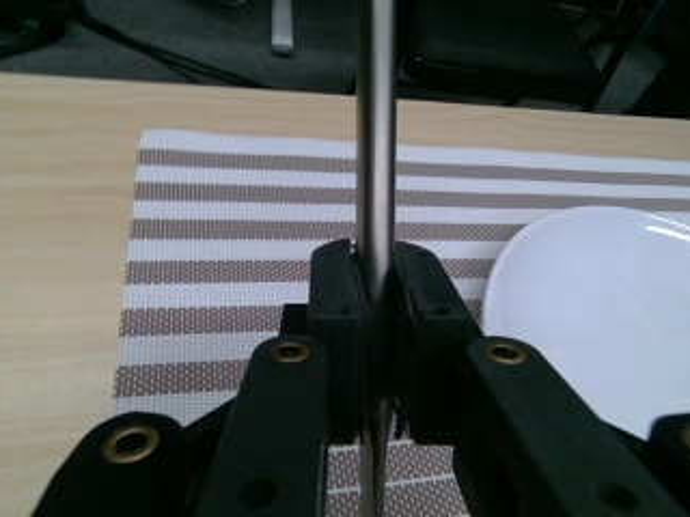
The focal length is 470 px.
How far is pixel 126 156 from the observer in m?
0.219

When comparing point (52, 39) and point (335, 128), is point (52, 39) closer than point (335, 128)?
No

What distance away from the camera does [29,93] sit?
0.765ft

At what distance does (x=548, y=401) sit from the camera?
6.2cm

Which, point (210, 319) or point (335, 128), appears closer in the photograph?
point (210, 319)

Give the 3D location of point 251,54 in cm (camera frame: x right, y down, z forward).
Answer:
(-30.2, -65.4, 149.0)

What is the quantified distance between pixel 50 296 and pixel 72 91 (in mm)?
129

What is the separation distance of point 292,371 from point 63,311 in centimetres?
13.7

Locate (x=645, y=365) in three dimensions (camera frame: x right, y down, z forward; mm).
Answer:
(126, 45, 199)

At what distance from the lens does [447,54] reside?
0.827 m

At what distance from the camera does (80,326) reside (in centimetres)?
16.4

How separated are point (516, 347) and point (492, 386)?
0.45 inches

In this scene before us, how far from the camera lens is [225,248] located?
0.649 feet

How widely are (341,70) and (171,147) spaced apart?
142.9 cm

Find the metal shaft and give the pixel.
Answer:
(374, 130)

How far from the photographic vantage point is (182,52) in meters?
1.429

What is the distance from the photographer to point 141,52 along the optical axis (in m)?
1.395

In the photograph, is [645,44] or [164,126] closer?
[164,126]
